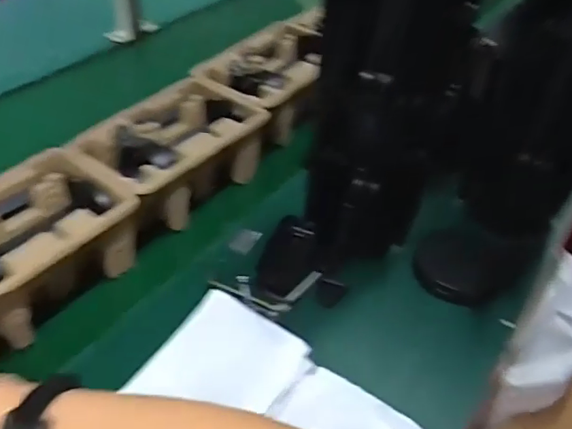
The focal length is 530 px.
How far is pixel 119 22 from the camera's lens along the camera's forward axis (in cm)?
101.1

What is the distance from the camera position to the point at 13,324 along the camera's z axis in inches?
20.16

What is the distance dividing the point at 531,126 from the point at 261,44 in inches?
17.34

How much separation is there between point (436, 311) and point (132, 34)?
2.591ft

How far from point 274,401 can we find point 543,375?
22.65 inches

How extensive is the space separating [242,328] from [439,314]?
0.233m

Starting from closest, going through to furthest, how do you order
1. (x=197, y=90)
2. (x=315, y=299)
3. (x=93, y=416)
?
(x=93, y=416)
(x=315, y=299)
(x=197, y=90)

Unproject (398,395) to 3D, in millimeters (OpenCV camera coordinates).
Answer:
(108, 174, 510)

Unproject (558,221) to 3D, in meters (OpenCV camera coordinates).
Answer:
(0.360, 0.010, 0.702)

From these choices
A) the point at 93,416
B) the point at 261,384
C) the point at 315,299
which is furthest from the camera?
the point at 315,299

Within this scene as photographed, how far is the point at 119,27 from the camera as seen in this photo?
1.011 m

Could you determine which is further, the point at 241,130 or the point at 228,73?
the point at 228,73

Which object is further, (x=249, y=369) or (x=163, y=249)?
(x=163, y=249)

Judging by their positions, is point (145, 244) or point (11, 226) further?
point (145, 244)

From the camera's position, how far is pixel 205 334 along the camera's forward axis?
18.44 inches

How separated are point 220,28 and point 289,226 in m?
0.636

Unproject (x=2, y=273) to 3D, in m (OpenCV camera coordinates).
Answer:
(-0.263, 0.055, 0.489)

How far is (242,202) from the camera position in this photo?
723 millimetres

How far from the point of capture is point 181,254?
26.20 inches

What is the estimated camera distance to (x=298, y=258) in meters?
0.626

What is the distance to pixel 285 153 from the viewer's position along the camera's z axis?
0.774 metres

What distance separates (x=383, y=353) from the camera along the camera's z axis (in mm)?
546

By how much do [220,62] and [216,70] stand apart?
0.67 inches
